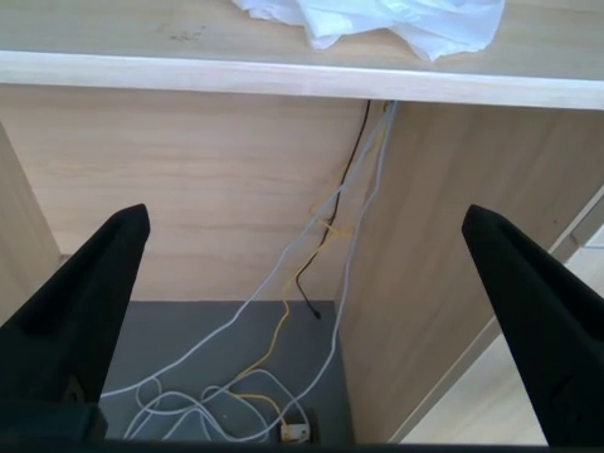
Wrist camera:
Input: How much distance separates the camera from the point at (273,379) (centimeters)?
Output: Depth: 106.9 centimeters.
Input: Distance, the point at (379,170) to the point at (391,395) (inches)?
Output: About 17.2 inches apart.
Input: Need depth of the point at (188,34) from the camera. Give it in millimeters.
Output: The camera is 255 millimeters from the point at (188,34).
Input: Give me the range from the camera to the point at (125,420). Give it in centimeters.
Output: Close to 96.9 centimeters.
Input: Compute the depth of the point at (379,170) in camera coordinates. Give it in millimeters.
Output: Roughly 841 millimeters from the viewpoint.
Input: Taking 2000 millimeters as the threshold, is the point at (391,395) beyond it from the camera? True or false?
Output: False
